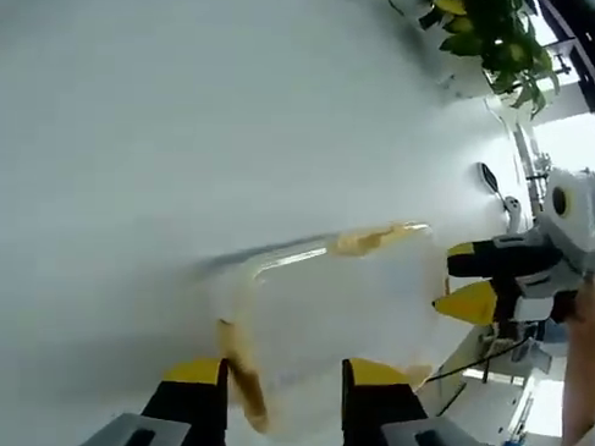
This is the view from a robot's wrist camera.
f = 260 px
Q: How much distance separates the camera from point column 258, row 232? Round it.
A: approximately 19 centimetres
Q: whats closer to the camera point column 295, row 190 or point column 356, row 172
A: point column 295, row 190
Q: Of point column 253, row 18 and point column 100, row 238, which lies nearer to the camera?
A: point column 100, row 238
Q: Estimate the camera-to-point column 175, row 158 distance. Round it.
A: approximately 16 centimetres
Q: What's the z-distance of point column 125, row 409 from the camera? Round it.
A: approximately 11 centimetres
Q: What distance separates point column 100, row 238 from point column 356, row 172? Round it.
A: approximately 22 centimetres
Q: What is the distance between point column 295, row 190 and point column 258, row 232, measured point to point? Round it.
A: approximately 5 centimetres
